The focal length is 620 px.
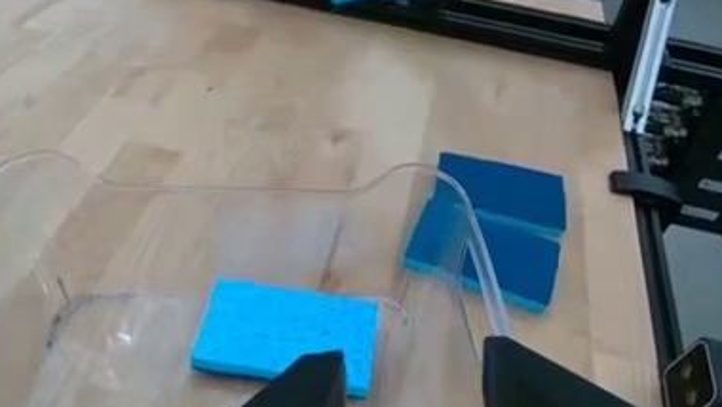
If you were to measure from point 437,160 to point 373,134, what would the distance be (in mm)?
63

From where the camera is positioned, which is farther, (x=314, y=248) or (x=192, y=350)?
(x=314, y=248)

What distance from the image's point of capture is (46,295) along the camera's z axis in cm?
38.6

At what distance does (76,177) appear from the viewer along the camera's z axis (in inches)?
18.40

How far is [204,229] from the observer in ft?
1.46

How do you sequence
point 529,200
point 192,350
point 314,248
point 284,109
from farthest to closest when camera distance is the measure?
point 284,109 → point 529,200 → point 314,248 → point 192,350

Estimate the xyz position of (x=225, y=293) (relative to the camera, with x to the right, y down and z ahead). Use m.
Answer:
(-0.083, 0.055, 0.372)

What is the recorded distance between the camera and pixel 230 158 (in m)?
0.50

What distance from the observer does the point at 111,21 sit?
24.99 inches

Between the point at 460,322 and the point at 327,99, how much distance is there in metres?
0.26

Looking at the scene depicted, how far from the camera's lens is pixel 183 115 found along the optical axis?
21.19 inches

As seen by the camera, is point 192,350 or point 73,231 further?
point 73,231

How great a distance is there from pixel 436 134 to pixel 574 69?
0.702ft

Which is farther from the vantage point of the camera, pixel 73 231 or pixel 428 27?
pixel 428 27

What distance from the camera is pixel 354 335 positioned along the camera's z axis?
0.36 meters

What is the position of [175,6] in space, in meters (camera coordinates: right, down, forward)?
(-0.199, -0.209, 0.672)

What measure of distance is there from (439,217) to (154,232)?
21.0cm

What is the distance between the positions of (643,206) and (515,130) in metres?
0.13

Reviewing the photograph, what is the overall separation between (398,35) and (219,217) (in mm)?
328

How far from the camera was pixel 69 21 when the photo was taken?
62.6 cm

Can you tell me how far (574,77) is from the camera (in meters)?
0.66

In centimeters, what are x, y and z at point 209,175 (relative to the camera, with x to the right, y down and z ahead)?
(-12.0, -2.1, 48.7)

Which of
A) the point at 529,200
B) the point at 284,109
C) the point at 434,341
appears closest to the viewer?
the point at 434,341
